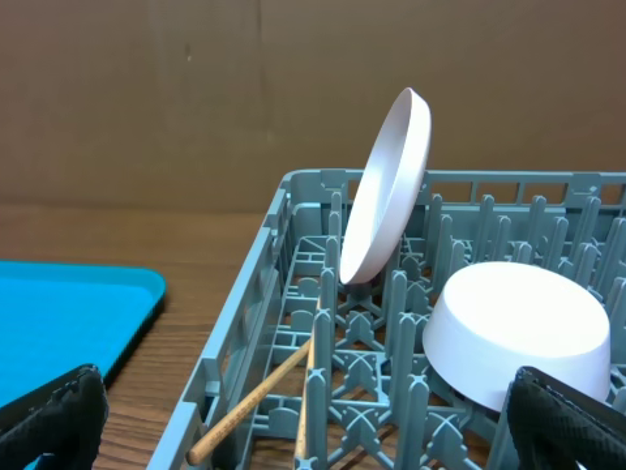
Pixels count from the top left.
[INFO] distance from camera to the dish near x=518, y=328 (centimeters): 24.9
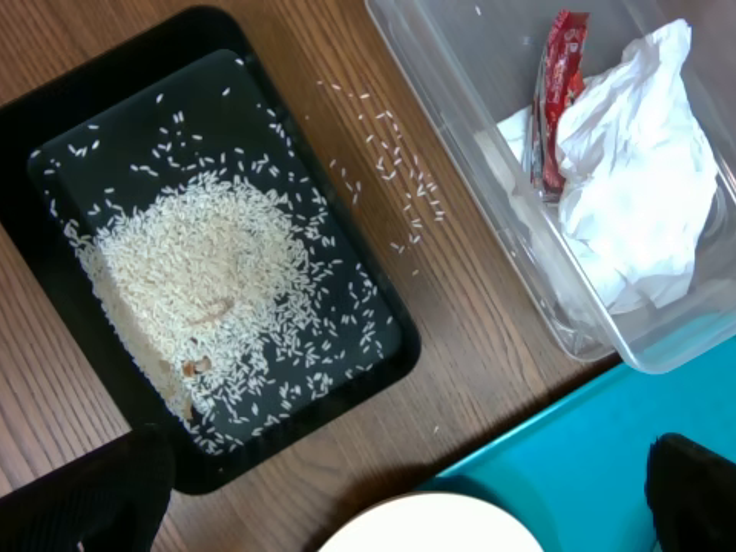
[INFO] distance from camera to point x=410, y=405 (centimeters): 36.1
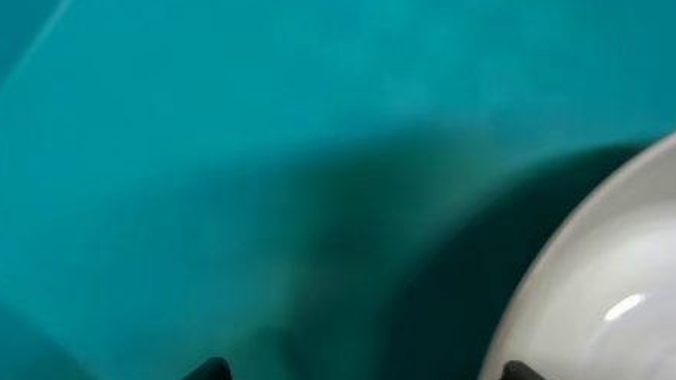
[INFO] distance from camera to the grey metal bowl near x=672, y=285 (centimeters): 10.0
